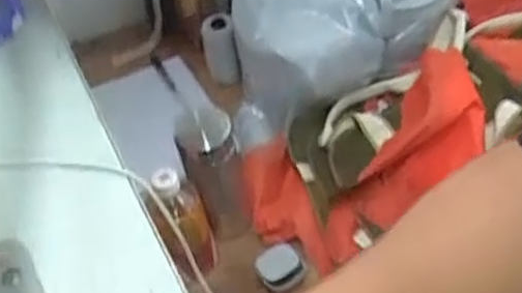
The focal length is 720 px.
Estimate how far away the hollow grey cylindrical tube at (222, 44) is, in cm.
122.4
